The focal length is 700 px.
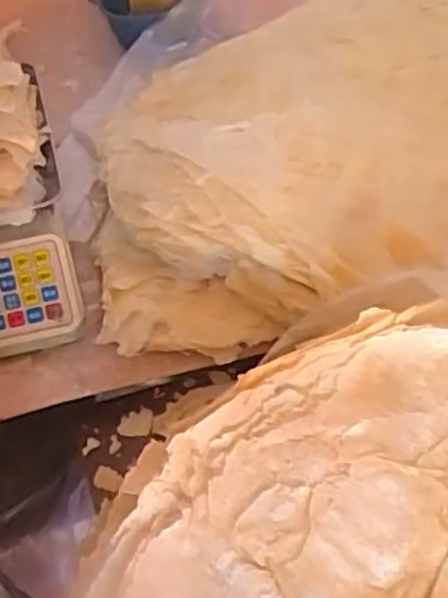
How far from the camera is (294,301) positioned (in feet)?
2.17

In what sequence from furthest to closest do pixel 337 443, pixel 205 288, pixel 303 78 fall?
pixel 303 78 > pixel 205 288 > pixel 337 443

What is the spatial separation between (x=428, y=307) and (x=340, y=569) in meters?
0.22

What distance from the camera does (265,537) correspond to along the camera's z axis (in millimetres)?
475

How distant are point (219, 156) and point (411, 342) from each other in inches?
11.48

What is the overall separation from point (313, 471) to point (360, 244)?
0.26 m

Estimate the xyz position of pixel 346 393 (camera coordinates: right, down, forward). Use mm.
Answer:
(96, 76, 549)

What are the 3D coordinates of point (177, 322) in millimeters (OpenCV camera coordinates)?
(-45, 25, 678)

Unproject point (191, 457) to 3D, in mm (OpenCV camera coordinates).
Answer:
(-24, 117, 499)

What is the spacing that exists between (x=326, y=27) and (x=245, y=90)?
0.17 metres

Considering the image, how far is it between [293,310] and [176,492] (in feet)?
0.77

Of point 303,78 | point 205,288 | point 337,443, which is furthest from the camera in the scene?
point 303,78

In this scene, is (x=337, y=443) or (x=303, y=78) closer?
(x=337, y=443)

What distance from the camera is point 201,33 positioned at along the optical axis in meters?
1.02

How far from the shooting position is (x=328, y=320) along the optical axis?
614 millimetres

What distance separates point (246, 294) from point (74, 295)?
0.16 meters

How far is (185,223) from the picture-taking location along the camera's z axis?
2.200 ft

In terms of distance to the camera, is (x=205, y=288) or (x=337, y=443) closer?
(x=337, y=443)

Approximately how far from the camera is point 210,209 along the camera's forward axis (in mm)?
686

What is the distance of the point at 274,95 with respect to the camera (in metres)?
0.80

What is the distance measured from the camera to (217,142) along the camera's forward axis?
756mm

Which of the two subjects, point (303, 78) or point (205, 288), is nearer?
point (205, 288)

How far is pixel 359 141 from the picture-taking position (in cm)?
74.2
